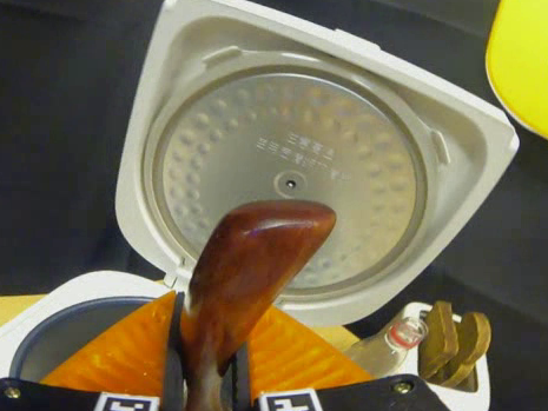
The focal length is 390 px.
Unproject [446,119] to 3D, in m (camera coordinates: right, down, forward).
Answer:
(0.100, -0.049, 0.196)

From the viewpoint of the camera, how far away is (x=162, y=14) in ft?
0.576

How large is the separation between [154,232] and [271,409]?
191mm

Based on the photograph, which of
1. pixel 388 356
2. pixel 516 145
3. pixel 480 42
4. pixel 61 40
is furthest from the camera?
pixel 61 40

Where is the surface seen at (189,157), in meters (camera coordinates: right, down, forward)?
(-0.051, -0.033, 0.225)

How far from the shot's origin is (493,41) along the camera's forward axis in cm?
46.3

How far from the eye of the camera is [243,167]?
22.7 centimetres

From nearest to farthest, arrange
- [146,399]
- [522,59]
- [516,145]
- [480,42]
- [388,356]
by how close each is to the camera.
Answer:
[146,399]
[516,145]
[388,356]
[522,59]
[480,42]

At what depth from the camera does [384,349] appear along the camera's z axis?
0.930 ft

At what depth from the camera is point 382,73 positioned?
184 millimetres

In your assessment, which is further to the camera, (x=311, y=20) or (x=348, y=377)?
(x=311, y=20)

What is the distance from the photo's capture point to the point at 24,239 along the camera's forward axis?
874 millimetres

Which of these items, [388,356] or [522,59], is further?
[522,59]

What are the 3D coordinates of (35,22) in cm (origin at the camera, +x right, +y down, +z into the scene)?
(-45.1, -38.5, 53.9)

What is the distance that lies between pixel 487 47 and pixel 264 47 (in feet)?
1.606

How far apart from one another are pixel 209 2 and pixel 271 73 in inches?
2.20

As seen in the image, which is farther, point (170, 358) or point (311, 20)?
point (311, 20)

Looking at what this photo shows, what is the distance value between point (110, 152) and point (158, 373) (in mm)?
789

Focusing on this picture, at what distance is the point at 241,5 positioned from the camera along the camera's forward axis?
17.7cm

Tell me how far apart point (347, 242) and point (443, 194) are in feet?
0.230

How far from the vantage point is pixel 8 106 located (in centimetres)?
62.2

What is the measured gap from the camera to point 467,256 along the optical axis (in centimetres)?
52.6

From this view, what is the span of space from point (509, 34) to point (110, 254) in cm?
94.3
